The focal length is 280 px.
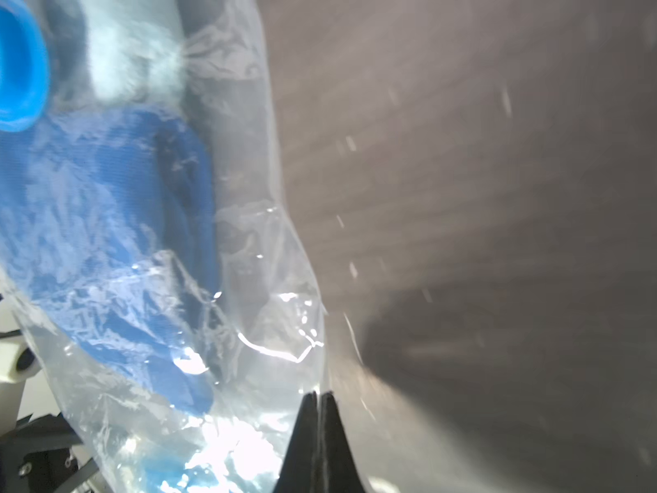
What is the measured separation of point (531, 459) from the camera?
0.077 m

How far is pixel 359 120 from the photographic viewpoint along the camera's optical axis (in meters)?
0.091

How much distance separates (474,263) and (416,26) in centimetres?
6.3

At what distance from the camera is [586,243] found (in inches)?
2.54

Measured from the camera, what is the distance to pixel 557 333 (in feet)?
0.230

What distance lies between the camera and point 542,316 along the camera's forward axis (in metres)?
0.071

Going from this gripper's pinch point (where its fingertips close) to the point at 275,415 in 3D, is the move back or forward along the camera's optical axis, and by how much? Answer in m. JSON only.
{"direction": "forward", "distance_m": 0.036}

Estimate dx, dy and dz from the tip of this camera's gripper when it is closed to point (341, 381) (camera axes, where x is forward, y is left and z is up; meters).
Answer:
(0.018, -0.007, 0.000)

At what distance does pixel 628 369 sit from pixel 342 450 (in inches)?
2.68

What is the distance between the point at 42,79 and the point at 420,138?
0.141 metres

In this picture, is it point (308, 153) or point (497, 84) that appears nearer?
point (497, 84)

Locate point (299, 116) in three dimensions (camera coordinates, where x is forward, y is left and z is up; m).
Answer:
(0.102, 0.011, 0.045)

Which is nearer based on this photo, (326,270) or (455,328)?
(455,328)

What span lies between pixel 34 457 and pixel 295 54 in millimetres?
329

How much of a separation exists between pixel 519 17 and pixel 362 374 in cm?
10.8

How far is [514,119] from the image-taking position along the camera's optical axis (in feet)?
0.225

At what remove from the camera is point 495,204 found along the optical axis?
0.073 meters

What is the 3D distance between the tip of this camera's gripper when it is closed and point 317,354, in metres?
0.022

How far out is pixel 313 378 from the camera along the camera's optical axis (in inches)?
4.62

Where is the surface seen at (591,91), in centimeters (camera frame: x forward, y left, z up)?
(6.0, -5.6, 3.1)

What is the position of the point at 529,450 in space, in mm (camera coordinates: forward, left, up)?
(77, -56, -53)

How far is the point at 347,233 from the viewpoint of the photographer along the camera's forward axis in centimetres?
10.0

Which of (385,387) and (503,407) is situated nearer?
(503,407)

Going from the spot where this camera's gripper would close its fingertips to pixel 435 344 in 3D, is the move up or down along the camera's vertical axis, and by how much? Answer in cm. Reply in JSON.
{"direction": "up", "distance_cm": 2.2}

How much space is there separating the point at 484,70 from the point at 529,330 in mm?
63
